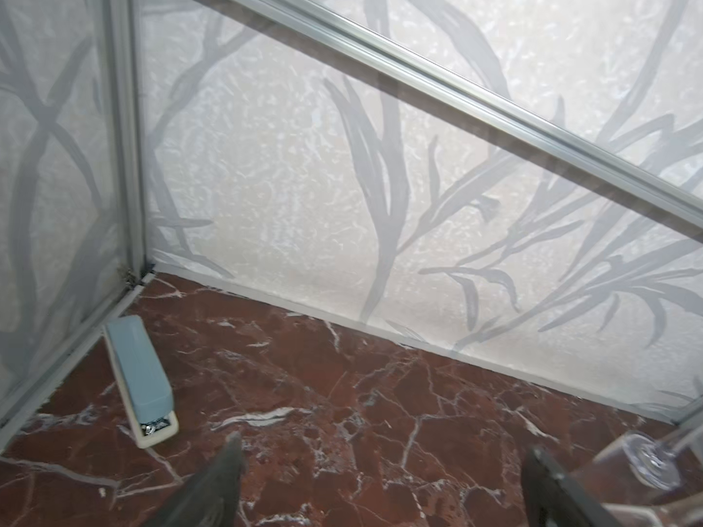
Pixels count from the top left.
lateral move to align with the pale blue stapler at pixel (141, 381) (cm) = left by 24.3
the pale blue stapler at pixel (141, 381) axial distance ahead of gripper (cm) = 20.1
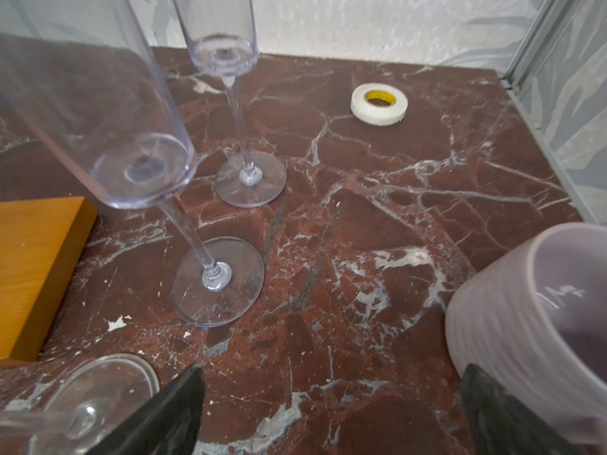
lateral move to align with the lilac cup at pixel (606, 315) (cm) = right by 16.9
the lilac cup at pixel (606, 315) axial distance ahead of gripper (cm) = 5.3
